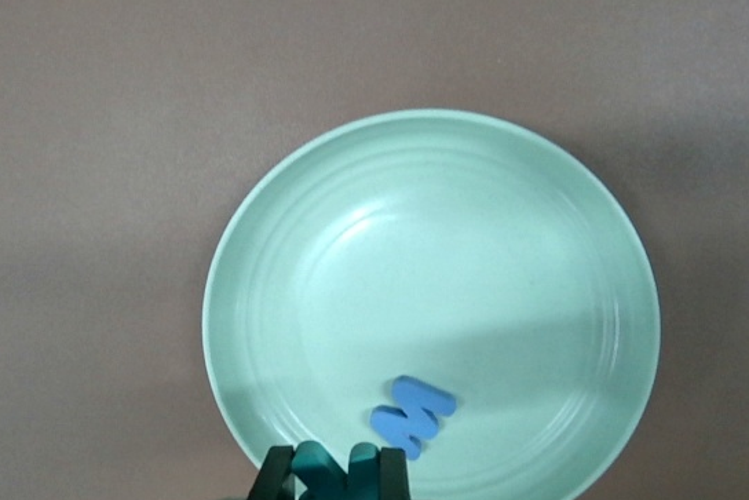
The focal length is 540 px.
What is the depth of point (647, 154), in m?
0.233
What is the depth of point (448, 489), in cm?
26.6
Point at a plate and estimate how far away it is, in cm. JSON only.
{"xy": [434, 245], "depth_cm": 24.5}
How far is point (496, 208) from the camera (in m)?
0.235
